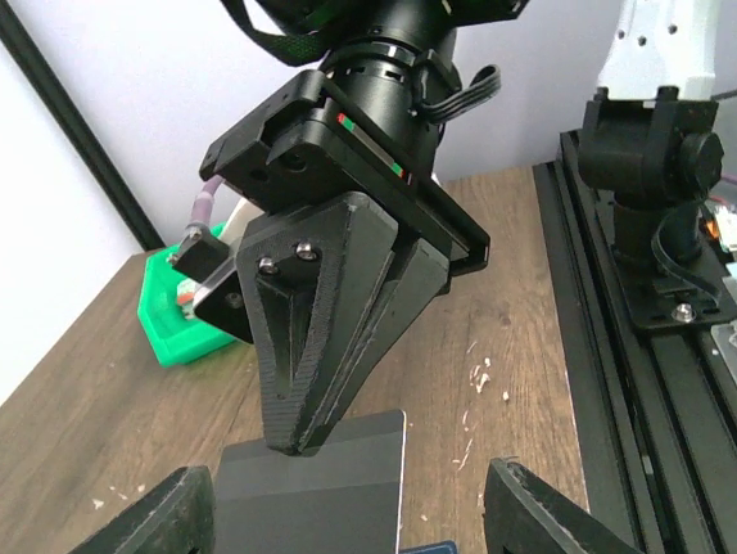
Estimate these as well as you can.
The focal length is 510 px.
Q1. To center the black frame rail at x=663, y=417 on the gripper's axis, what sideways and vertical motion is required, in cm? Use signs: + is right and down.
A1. (+21.2, +13.3)

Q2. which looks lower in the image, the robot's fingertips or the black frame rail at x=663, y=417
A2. the robot's fingertips

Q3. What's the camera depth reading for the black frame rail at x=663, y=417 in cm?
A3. 33.5

